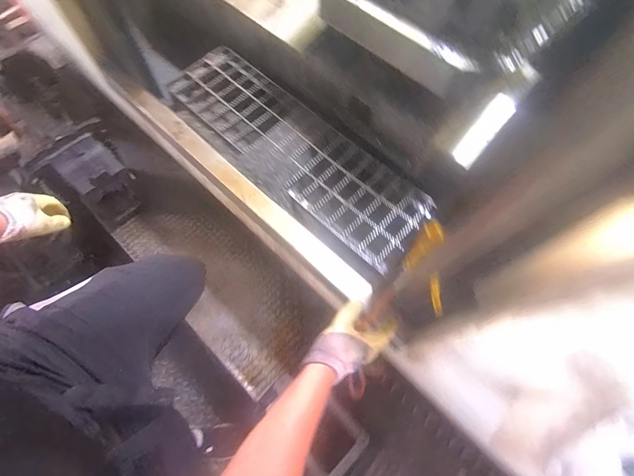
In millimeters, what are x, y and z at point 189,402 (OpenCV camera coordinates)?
(-525, 677, 1304)

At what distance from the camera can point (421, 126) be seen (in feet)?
3.390

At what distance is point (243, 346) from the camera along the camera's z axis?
118.0cm

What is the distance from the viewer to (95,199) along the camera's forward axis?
4.222ft

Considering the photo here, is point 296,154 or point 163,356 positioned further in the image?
point 163,356

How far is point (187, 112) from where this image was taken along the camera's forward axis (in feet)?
4.333

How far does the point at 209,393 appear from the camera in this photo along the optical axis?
4.324 feet

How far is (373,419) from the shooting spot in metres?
1.101

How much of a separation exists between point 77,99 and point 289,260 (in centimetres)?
128.2

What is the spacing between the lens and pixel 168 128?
42.91 inches

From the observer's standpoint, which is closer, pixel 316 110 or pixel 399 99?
pixel 399 99

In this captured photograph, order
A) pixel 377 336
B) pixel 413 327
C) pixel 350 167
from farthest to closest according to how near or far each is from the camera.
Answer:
pixel 350 167 → pixel 413 327 → pixel 377 336

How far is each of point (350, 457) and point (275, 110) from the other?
3.814ft

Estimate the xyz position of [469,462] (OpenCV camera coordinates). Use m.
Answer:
(0.525, 0.772, 1.091)

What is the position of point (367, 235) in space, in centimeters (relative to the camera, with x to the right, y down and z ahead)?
(16.3, -0.7, 103.2)

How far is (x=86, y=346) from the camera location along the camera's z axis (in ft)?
1.770

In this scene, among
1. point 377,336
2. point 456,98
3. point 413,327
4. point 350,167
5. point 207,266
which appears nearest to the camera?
point 377,336

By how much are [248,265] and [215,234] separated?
204 mm

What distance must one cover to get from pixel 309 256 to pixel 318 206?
194 millimetres

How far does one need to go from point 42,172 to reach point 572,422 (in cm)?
148.7

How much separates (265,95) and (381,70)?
46.1 cm

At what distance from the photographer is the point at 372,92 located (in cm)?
107.4

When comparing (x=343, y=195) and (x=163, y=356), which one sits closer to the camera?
(x=343, y=195)
